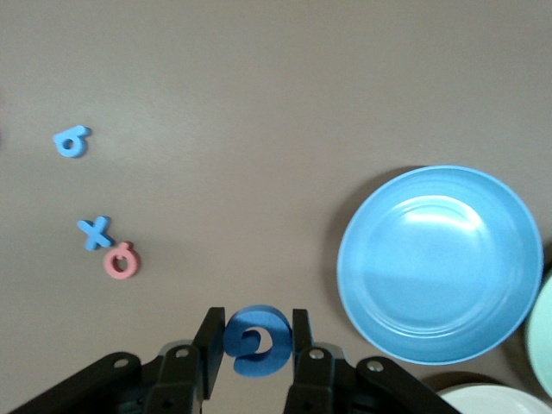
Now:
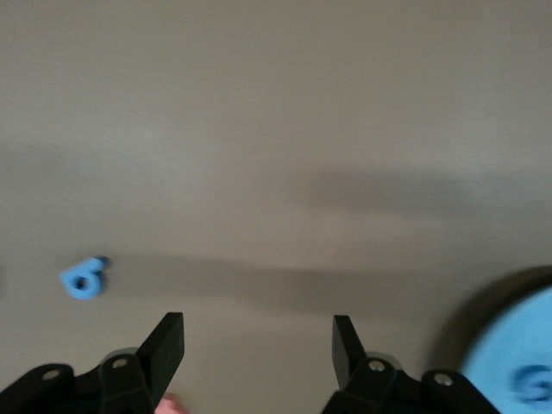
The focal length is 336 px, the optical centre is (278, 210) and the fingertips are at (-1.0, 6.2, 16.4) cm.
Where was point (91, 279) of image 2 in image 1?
[77, 142]
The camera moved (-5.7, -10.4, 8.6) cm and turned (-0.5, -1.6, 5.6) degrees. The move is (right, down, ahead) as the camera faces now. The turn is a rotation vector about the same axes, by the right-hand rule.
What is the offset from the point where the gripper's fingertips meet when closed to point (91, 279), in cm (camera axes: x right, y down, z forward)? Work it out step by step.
Match in image 1: (77, 142)
Lens distortion: small
Corrected for the turn = (77, 142) rotated by (0.5, 1.6, -5.6) degrees = (84, 159)
Parallax in y = 159 − 279 = -120 px
Pixels from centre = 159 − 210 = -51 px
Depth = (focal length × move down − pixels from centre × move ahead) / parallax = (336 × (-10.4) − (-51) × 8.6) / (-120) = (-3494.4 − (-438.6)) / (-120) = -3055.8 / (-120) = 25.5 cm
Right of the camera ≈ -14.4 cm
Down from the camera ≈ 5.3 cm
From the fingertips = (right, down, depth) − fingertips = (-14.4, 5.3, 25.5) − (-1.0, 6.2, 16.4) = (-13.4, -0.9, 9.1) cm
Is that point where the fingertips would close? no
